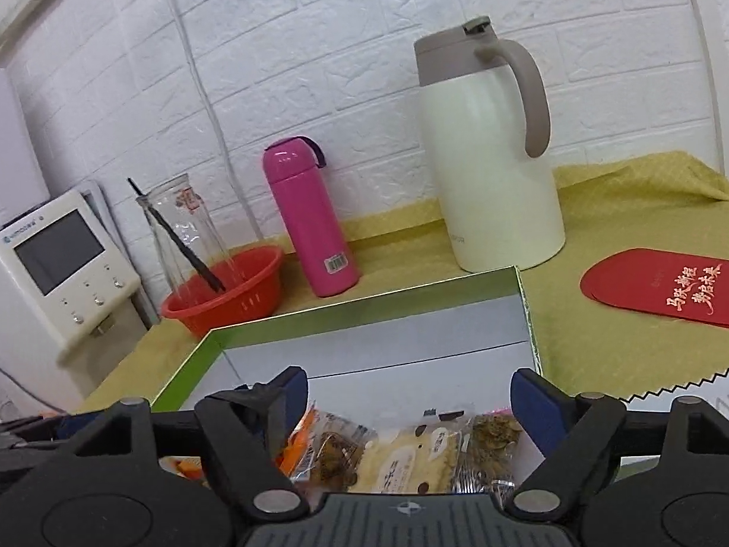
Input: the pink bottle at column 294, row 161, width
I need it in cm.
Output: Approximately 6.2 centimetres
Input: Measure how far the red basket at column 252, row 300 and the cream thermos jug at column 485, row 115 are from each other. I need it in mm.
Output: Approximately 334 millimetres
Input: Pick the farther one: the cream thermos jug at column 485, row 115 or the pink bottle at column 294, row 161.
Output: The pink bottle
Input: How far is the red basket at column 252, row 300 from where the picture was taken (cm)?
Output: Approximately 50.3 centimetres
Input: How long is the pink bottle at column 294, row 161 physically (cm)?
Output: Approximately 19.6 centimetres
